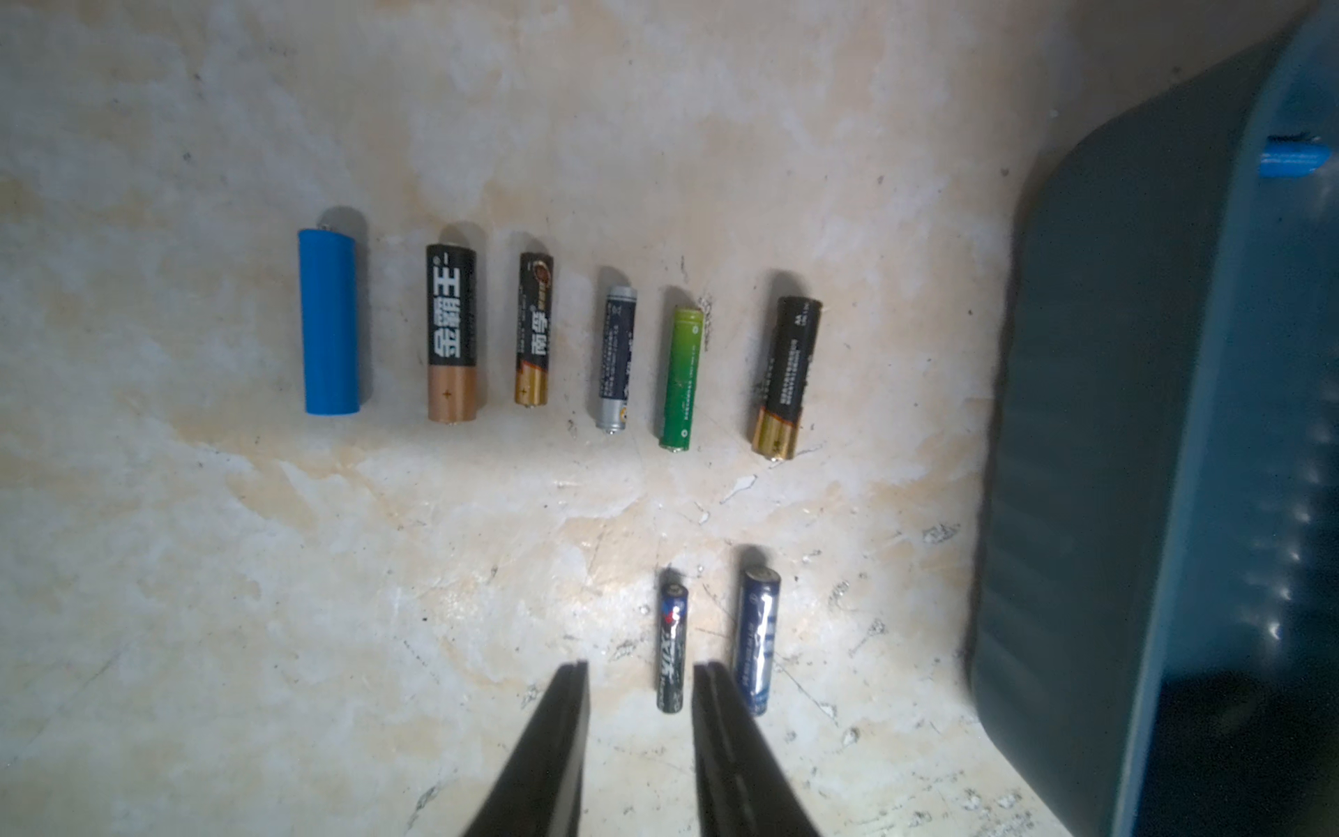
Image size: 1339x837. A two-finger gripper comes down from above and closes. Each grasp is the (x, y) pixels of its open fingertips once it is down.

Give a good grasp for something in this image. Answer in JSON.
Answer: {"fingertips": [[278, 322], [401, 329]]}

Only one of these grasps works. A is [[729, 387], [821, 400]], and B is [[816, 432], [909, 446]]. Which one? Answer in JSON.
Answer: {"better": "A", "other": "misses"}

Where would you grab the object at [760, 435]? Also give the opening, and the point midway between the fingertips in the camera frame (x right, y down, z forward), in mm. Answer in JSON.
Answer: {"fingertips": [[728, 369], [827, 384]], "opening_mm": 35, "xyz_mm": [42, -13, 157]}

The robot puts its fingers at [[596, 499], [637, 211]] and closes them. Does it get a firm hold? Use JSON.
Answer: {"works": true}

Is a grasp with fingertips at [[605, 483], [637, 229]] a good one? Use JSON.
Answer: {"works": true}

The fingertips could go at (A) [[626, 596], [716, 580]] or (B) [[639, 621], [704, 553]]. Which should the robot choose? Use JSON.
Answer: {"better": "A", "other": "slips"}

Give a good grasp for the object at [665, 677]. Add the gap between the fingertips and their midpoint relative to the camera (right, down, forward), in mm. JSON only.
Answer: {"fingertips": [[643, 628], [704, 623]], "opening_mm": 22, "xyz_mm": [7, 69, 168]}

